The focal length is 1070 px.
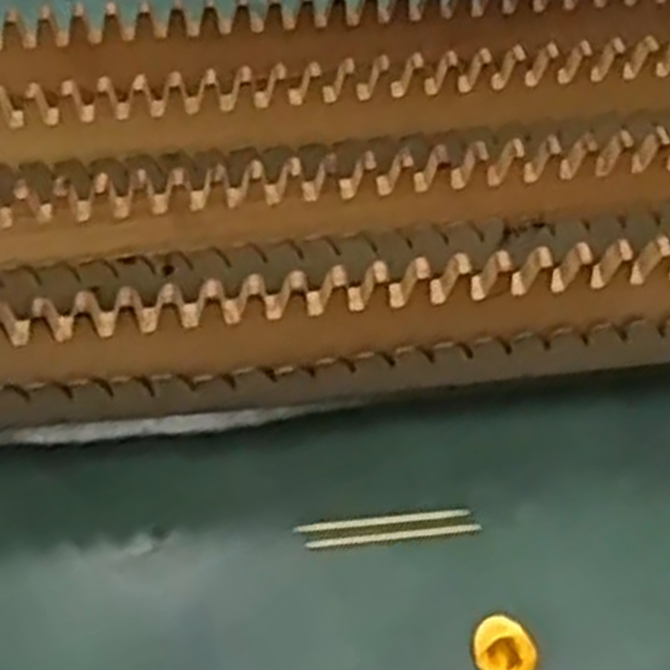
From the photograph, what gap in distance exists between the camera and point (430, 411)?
41.8 cm

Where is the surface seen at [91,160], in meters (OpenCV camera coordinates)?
(-0.100, -0.072, 0.443)

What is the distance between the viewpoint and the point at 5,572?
38.9 centimetres

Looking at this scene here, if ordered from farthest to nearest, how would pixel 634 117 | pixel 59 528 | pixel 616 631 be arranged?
pixel 634 117 → pixel 59 528 → pixel 616 631

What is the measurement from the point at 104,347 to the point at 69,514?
7.3 centimetres

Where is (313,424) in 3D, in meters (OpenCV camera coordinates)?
(-0.008, 0.034, 0.419)

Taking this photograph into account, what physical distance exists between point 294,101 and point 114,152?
77 millimetres

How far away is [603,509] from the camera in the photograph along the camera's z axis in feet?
1.29

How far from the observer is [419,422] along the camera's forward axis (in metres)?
0.41

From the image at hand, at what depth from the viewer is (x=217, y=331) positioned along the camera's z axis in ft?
1.20

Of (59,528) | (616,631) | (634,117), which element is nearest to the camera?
(616,631)

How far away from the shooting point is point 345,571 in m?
0.38

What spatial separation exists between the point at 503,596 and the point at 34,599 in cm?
16.0

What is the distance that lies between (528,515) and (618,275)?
93 millimetres

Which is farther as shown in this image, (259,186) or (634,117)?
(634,117)

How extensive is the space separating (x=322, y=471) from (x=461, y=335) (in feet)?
0.24

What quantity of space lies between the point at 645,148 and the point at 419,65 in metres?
0.10

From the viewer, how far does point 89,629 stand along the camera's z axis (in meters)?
0.37

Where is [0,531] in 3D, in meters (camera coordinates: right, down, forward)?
(-0.120, 0.070, 0.400)

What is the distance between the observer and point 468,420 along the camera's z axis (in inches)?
16.29

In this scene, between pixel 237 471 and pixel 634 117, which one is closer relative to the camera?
pixel 237 471

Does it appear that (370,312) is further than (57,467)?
No

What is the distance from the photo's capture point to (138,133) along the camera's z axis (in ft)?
1.44
